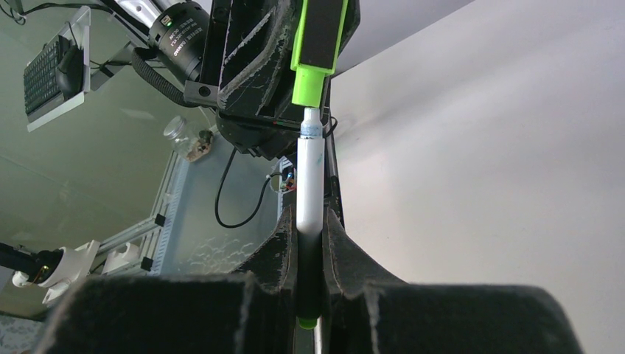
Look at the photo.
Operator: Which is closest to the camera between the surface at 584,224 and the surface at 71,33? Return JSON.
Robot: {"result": "surface at 584,224"}
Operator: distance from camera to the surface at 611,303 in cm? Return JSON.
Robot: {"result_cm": 29.7}
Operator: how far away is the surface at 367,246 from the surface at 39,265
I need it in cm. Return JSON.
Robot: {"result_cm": 89.2}
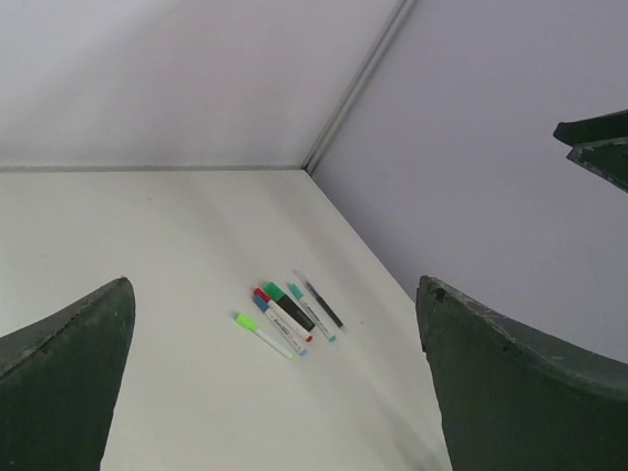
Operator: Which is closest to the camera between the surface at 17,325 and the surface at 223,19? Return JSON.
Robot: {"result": "surface at 17,325"}
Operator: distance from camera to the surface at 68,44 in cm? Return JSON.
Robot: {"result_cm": 64.9}
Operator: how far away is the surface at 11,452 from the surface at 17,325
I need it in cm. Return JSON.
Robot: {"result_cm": 57.1}
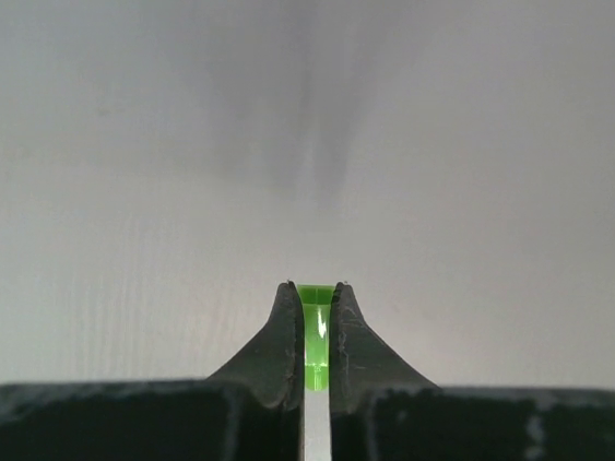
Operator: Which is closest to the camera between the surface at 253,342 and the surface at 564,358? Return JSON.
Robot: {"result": "surface at 253,342"}
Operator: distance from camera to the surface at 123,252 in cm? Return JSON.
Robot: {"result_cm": 19.4}
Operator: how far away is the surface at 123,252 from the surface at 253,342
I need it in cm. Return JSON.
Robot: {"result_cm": 11.6}
